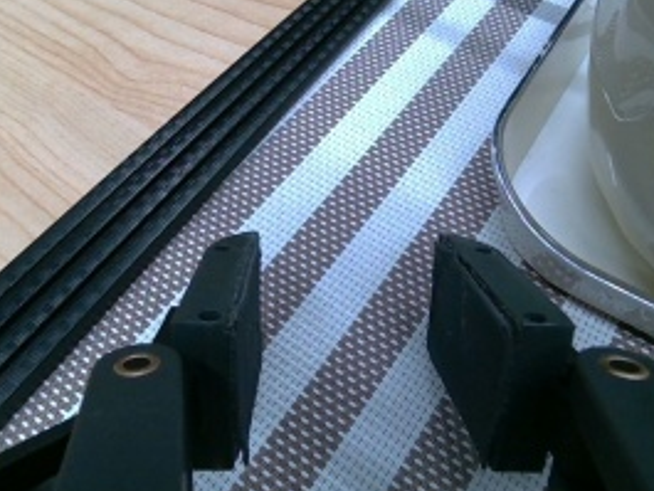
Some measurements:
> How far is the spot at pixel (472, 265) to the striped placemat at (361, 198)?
0.051 m
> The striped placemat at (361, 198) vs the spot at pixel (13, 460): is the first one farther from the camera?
yep
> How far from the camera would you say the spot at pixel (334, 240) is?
0.123 m
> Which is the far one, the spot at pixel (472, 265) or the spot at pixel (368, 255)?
the spot at pixel (368, 255)
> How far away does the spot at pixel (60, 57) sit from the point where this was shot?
0.153 m
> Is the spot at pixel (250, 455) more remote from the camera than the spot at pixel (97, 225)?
nope
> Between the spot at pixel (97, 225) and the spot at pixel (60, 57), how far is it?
0.066 m
